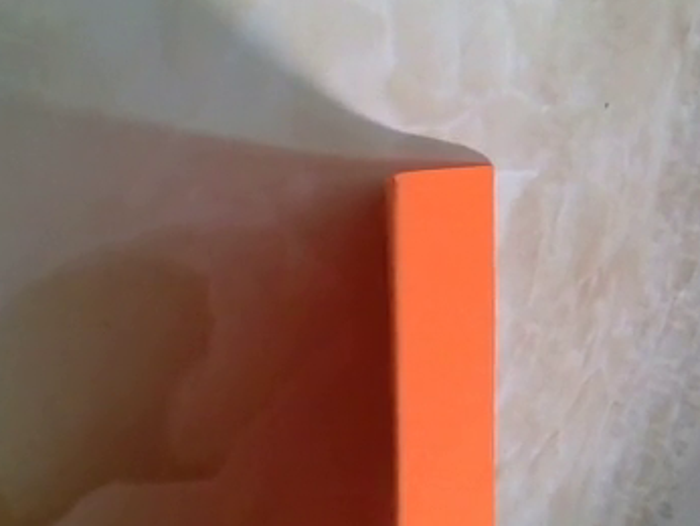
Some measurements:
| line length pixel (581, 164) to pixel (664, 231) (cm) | 9.9 |
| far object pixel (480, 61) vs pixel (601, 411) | pixel (601, 411) |
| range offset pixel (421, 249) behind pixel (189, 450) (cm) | 2.6 |
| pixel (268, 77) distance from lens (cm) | 8.7 |
